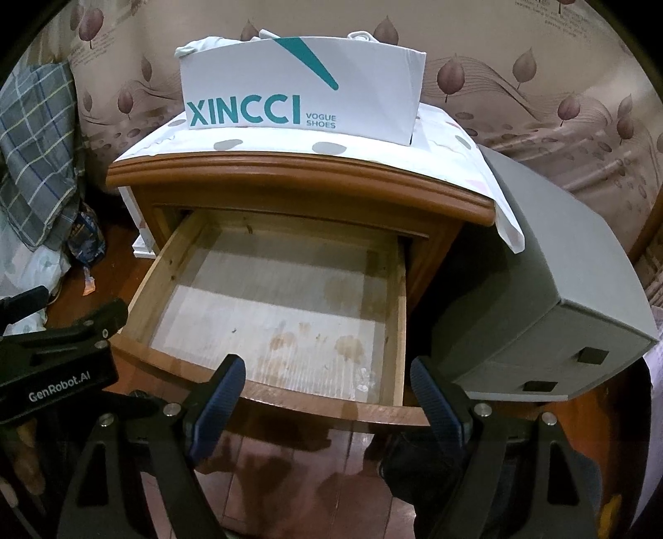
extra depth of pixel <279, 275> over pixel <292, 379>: 95 mm.
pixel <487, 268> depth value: 332 mm.
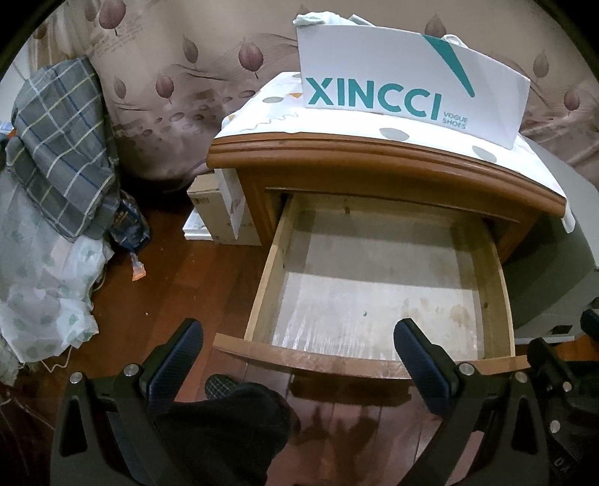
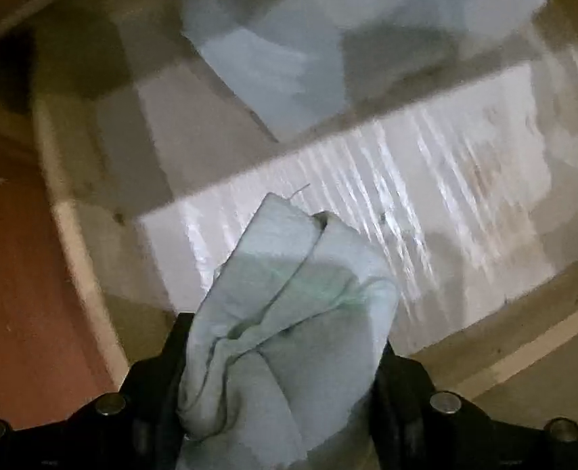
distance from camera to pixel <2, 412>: 493 mm.
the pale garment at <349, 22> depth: 196 mm.
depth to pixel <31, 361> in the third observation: 500 mm.
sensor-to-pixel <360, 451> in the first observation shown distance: 466 mm.
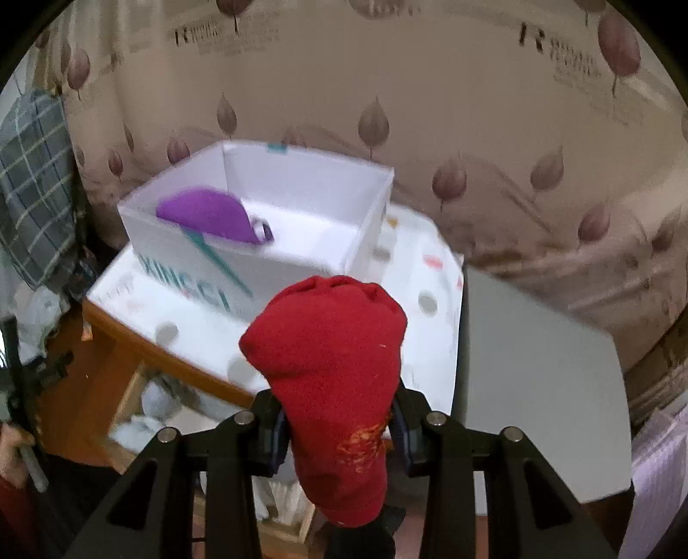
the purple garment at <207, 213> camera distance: 299 mm.
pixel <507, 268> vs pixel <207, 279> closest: Pixel <207, 279>.
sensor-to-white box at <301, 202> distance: 415 mm.
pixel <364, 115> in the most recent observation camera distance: 357 mm.
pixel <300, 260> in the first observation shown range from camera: 427 mm.
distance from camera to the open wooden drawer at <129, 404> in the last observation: 331 mm.
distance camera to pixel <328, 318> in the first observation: 368 mm.
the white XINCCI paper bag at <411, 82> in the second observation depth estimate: 183 mm.
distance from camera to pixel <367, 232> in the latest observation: 254 mm.
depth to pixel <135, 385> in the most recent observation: 348 mm.
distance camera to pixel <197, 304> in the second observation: 654 mm.
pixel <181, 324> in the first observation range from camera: 343 mm.
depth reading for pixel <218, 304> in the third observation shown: 102 mm.
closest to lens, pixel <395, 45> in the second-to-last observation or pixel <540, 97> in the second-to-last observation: Pixel <395, 45> in the second-to-last observation.
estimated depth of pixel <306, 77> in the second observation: 219 mm.
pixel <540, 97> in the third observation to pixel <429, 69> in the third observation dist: 85 mm.
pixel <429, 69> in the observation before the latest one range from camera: 240 mm.
